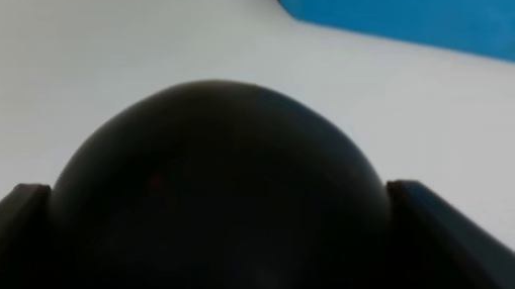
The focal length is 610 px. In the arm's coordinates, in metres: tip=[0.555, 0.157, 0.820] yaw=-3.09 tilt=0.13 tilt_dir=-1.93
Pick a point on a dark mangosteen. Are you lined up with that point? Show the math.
Dark mangosteen: at (217, 173)
Spot straight below the gripper: (192, 71)
Offset right in the image: about -0.003 m
Offset up in the image: about 0.026 m, ignoring height (the point only appears below the landing spot because of the viewpoint)
Image right, in the arm's axes = (cos(yaw), sin(yaw)) = (cos(-3.09), sin(-3.09)) = (-0.999, -0.052)
Image up, in the arm's axes = (-sin(yaw), cos(yaw)) = (0.052, -0.999)
Move = offset right * image right + offset up * image up = -0.003 * (-0.999, -0.052) + 0.026 * (0.052, -0.999) = (0.004, -0.026) m
Target = tip + move = (0.555, 0.157) + (0.004, -0.026) = (0.559, 0.131) m
Distance to move = sqrt(0.004^2 + (-0.026)^2) = 0.026 m
Lined up (within 0.02 m)? 0.026 >= 0.02, so no
